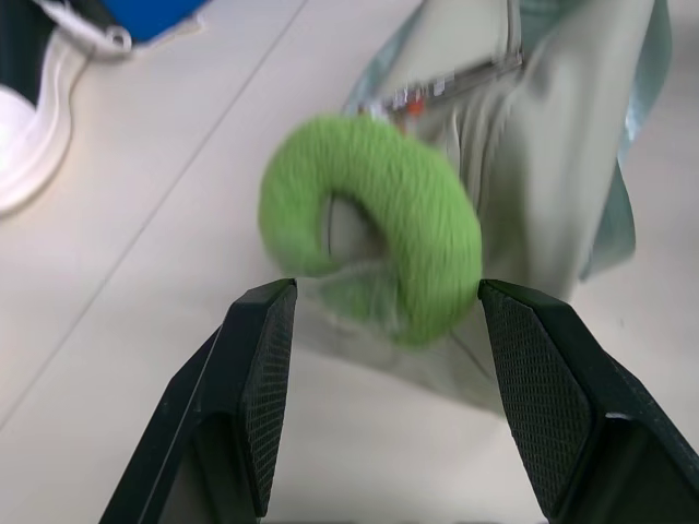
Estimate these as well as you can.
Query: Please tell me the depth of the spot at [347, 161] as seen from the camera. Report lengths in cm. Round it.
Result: 10 centimeters
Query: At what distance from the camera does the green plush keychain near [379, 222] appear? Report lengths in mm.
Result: 99 millimeters
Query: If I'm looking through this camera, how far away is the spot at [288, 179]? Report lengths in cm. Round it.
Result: 11 centimeters
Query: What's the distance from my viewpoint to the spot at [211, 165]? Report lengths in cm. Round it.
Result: 34 centimeters
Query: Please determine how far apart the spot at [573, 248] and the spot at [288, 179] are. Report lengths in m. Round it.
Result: 0.07 meters
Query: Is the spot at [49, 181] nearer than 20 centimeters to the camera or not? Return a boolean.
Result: False
